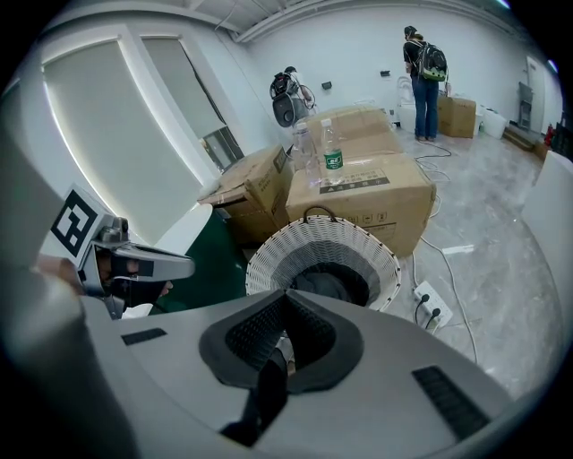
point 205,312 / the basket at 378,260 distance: 42.2 centimeters.
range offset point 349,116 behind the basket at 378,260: 22.6 centimeters.
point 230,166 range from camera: 173.1 centimeters.
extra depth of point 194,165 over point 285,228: 56.4 centimeters.
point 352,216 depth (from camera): 45.1 centimeters.
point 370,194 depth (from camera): 39.1 centimeters.
